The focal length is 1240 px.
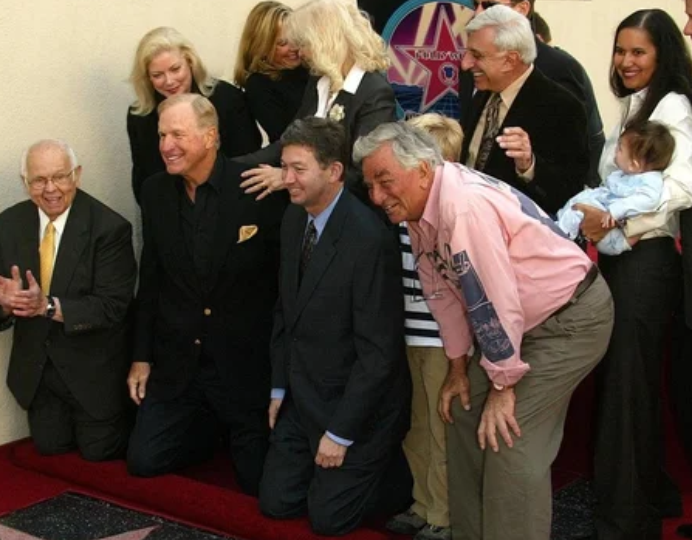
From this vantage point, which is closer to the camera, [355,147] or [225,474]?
[355,147]

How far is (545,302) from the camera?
359 centimetres

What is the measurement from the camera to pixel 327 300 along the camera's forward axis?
13.6 ft

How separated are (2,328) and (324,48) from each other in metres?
1.72

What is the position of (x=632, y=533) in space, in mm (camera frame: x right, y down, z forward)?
(940, 864, 4046)

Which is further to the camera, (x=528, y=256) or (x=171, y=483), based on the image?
(x=171, y=483)

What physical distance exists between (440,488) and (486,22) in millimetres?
1553

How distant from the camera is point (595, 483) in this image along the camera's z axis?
408 centimetres

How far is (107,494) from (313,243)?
4.24 feet

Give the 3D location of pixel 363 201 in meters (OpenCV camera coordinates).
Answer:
(0.06, -0.24, 4.37)

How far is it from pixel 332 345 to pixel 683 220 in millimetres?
1216

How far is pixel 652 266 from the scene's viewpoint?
393 centimetres

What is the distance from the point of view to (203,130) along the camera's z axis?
14.9 feet

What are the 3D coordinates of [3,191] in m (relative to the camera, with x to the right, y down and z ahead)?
(-1.39, -0.32, 5.03)

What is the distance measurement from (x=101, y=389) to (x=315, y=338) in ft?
3.73

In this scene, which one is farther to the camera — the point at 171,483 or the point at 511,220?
the point at 171,483

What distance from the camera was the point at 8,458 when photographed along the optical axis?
5054 mm

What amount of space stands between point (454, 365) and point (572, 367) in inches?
14.6

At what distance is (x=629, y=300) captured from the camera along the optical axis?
394 cm

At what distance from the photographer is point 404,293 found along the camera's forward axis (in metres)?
4.23

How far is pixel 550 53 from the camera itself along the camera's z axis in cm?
464
